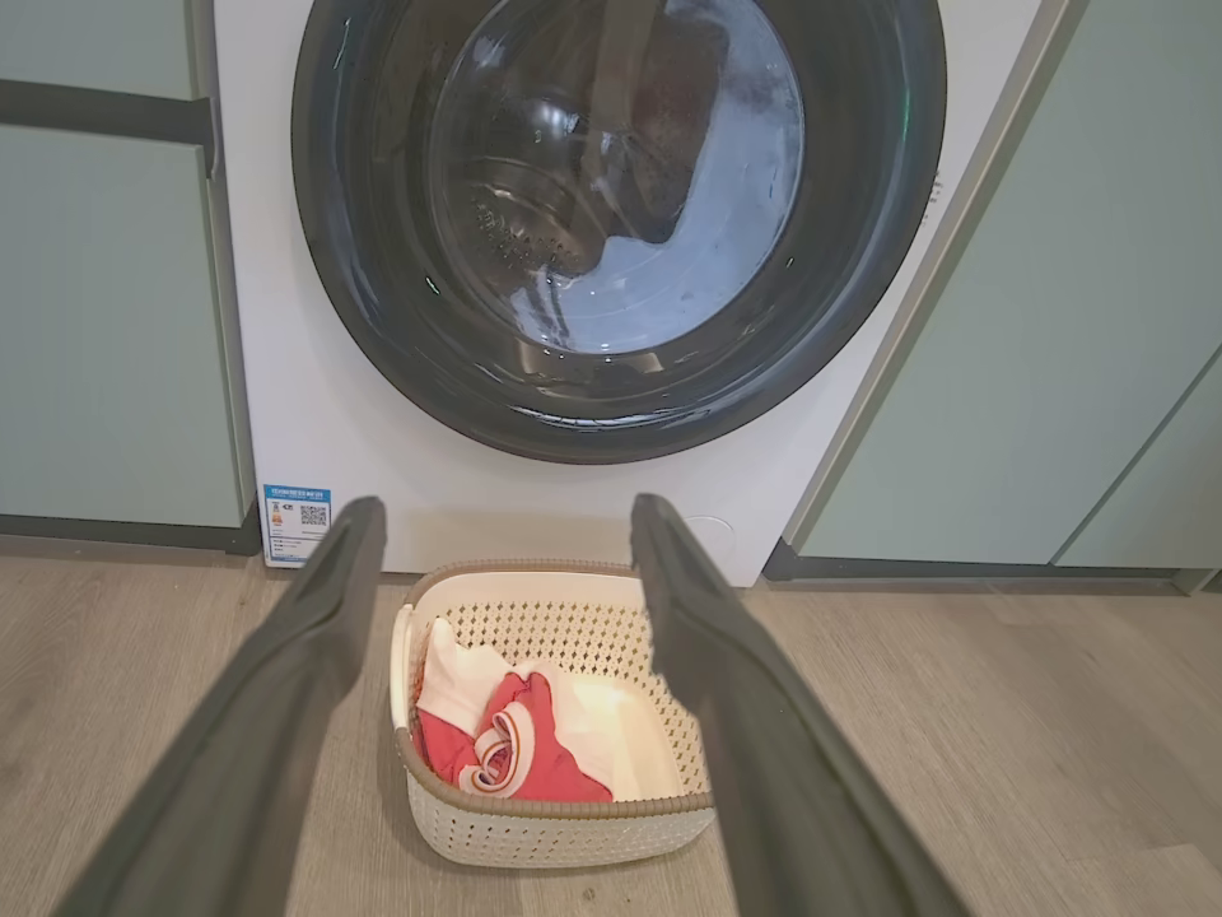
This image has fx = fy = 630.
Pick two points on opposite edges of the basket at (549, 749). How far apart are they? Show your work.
True size ≈ 25.1 cm
Opposite edges: (515, 563), (571, 866)
Size in the image = √((571 − 515)² + (866 − 563)²) = 308 px
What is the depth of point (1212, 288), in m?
0.629
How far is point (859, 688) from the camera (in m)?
0.737
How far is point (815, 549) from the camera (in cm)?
78.6
